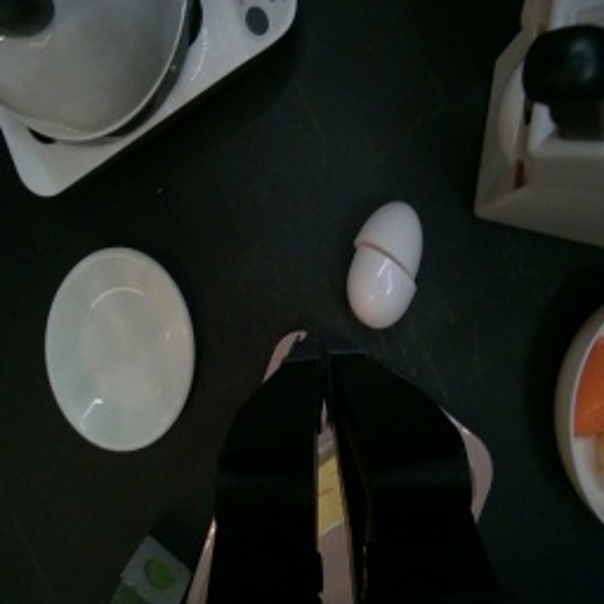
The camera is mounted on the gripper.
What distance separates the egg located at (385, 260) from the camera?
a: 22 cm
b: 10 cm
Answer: a
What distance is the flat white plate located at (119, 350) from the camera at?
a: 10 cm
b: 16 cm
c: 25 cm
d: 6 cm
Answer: c
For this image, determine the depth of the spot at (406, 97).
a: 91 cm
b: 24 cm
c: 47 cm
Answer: b
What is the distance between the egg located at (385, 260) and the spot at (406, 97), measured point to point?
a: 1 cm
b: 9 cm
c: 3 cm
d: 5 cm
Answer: b
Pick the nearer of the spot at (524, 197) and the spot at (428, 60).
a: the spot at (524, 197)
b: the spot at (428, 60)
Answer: a
